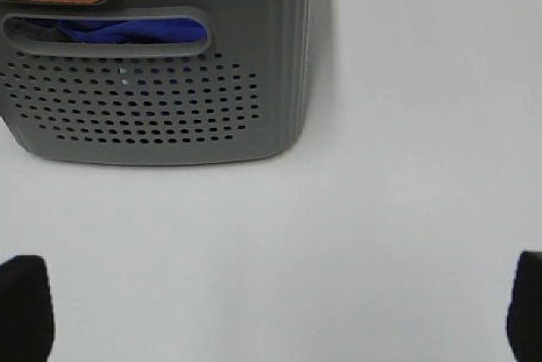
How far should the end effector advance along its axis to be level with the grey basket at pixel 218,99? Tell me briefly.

Around 27.3 cm to go.

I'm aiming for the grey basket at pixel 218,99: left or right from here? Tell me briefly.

Confirmed: left.

